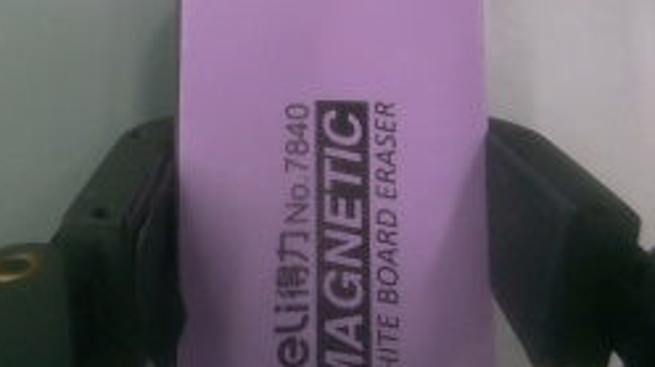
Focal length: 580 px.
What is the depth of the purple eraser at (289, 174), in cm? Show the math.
Actual span ~ 4.4 cm
Edge pixels: (180, 174), (482, 174)
Span in pixels = 482 - 180 = 302 px
Depth = focal length * actual span / span in pixels = 580 * 4.4 / 302 = 8.5 cm
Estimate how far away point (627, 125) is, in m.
0.157
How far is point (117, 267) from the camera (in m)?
0.065
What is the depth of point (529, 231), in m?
0.072
